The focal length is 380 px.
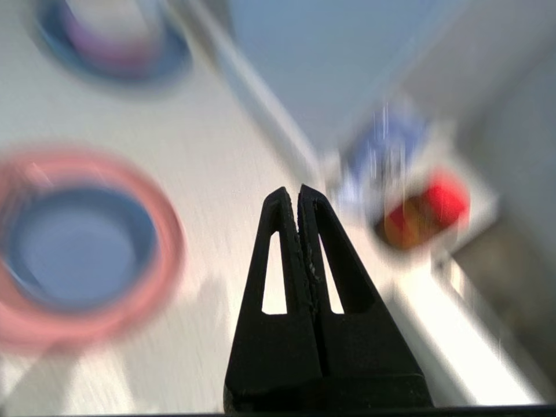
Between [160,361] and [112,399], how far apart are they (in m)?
0.046

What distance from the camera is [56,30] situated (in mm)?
458

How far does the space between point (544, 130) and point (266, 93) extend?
0.637 meters

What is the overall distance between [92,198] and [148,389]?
0.174 meters

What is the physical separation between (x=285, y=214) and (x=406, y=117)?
0.396 m

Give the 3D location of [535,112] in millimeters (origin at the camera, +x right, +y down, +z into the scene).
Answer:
(544, -204, 812)

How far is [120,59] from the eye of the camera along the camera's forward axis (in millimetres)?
483

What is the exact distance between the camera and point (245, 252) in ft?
1.392

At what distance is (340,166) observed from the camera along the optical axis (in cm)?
52.5

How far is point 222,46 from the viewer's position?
56.6 centimetres

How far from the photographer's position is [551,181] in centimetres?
82.1

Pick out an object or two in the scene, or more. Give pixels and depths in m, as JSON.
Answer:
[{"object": "red-lidded jar", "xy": [428, 211], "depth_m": 0.473}]

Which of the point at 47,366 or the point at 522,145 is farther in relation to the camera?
the point at 522,145

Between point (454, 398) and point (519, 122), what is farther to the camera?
point (519, 122)

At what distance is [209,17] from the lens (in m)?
0.583

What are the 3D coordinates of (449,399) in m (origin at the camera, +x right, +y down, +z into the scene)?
(0.219, 0.244, 0.482)

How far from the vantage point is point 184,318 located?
351mm

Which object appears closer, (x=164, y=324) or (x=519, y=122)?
(x=164, y=324)
